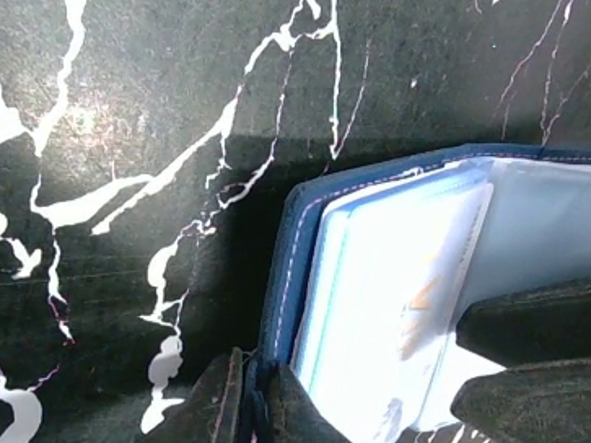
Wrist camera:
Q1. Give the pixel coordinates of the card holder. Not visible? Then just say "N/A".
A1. (406, 287)

